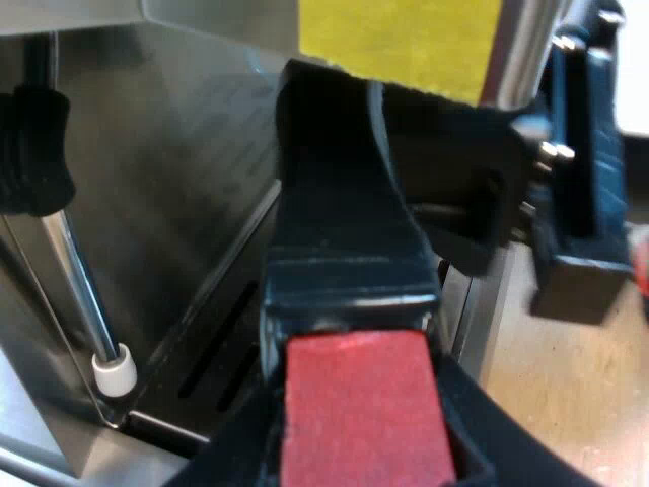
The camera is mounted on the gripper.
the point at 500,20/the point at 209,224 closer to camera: the point at 500,20
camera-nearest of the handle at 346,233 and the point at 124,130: the handle at 346,233
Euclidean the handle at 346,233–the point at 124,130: 4.6 in
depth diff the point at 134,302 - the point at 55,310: 1.6 in
